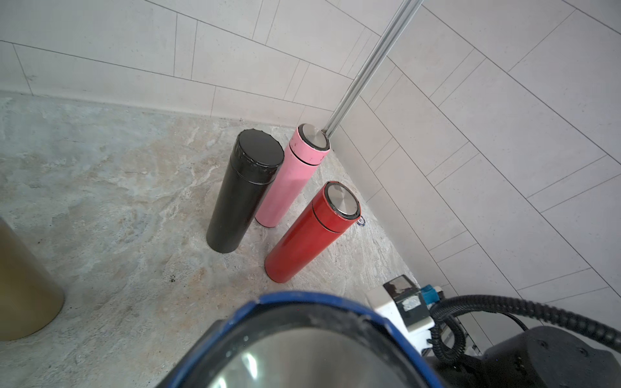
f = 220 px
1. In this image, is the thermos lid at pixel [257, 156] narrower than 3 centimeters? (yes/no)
no
